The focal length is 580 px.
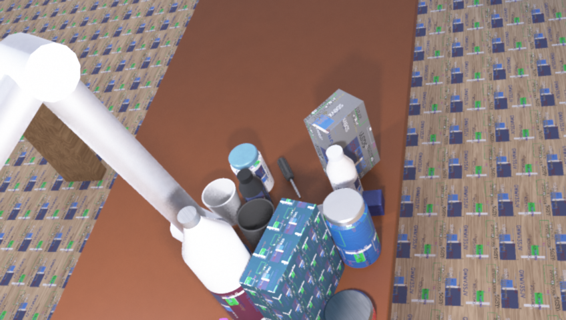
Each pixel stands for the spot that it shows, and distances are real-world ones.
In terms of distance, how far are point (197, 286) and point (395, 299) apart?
835mm

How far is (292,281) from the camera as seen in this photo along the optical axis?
2.880 ft

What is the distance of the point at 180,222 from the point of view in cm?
82.8

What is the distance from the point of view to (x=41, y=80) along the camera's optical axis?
719mm

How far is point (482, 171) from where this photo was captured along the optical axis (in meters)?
1.972

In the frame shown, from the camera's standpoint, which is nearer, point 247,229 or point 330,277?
point 330,277

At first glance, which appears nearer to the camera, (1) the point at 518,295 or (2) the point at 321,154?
(2) the point at 321,154

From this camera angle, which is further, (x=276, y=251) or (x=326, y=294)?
(x=326, y=294)

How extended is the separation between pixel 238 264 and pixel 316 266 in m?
0.136

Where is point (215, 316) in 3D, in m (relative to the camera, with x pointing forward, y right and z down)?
(1.076, -0.124, 0.290)

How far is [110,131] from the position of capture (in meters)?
0.836

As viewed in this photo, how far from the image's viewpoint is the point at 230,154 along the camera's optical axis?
3.884 feet

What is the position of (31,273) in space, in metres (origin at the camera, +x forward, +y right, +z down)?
(2.310, -1.000, 0.453)

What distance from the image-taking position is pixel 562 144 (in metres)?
1.945

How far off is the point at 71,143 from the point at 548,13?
2.018 m

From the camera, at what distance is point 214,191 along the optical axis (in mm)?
1197

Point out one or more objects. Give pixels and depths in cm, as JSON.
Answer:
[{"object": "cup", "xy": [220, 196], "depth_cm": 121.0}, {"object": "bottle", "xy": [217, 261], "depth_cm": 85.9}, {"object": "box", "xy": [344, 131], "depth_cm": 107.6}, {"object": "jar", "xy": [351, 227], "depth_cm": 95.2}]

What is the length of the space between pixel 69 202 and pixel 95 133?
183.7cm
